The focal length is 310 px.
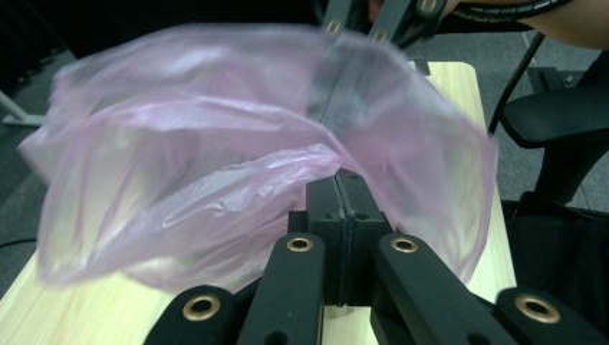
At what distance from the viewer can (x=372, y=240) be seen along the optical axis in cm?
8.0

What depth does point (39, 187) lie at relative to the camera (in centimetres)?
146.0

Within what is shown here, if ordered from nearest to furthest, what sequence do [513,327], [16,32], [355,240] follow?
1. [513,327]
2. [355,240]
3. [16,32]

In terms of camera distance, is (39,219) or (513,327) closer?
(513,327)

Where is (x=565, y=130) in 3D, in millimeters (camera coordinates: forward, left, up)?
(428, -361, 59)

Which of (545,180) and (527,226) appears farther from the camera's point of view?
(545,180)

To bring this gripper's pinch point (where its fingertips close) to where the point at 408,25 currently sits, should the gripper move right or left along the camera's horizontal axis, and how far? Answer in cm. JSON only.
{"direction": "right", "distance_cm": 3.7}

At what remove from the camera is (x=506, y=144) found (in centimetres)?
124.2

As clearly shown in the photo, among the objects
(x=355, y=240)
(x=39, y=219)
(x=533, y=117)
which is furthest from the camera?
(x=39, y=219)

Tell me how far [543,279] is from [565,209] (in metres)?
0.215

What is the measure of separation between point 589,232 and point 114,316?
617mm

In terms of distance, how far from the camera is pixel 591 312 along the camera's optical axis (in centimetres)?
35.6

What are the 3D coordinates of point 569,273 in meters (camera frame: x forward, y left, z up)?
(0.391, -0.334, -0.128)

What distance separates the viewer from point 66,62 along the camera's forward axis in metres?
2.106

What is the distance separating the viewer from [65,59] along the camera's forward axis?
7.005ft

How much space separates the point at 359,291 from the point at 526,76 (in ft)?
5.577

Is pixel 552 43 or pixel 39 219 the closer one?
pixel 39 219

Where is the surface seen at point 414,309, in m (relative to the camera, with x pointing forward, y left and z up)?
(0.055, -0.019, -0.024)

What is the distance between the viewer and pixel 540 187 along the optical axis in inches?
23.07

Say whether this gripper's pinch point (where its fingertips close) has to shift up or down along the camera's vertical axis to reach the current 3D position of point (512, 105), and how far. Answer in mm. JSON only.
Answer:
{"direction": "up", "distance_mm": 110}

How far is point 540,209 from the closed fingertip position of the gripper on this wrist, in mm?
592

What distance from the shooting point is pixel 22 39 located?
1969 mm

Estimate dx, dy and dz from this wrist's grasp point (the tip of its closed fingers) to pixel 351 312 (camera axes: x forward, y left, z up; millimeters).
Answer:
(214, -39, -140)

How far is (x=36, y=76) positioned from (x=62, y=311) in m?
2.395

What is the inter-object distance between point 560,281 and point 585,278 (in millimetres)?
25

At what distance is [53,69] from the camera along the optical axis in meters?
2.075

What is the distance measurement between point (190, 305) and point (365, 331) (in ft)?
0.997
